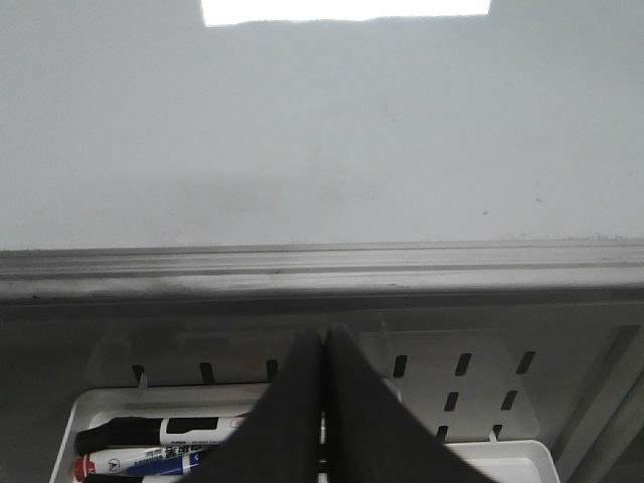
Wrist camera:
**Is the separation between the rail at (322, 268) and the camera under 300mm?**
yes

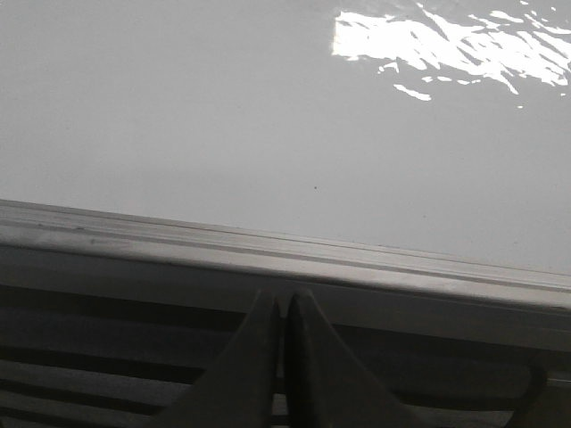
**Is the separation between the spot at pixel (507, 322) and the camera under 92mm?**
no

